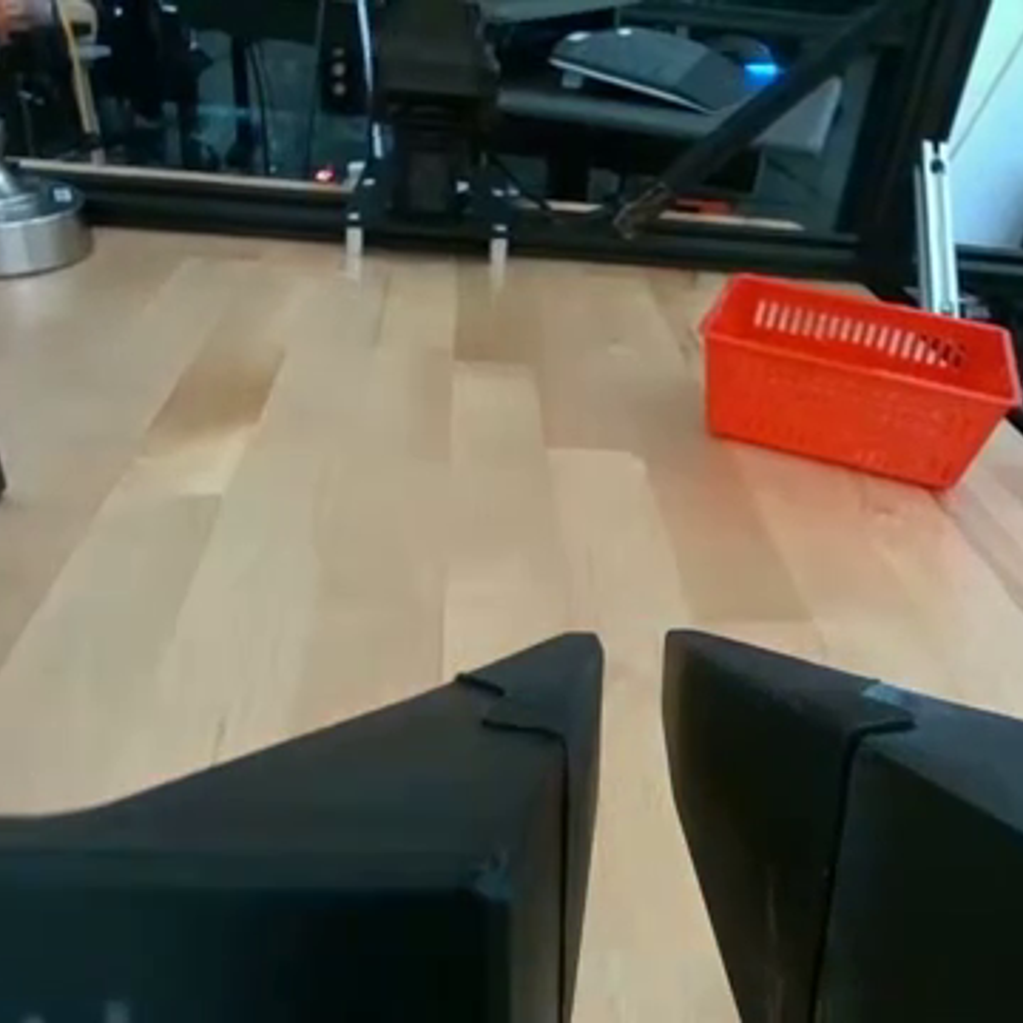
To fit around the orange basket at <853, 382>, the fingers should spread 14.5 centimetres.
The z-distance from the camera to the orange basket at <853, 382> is 44.5 centimetres.
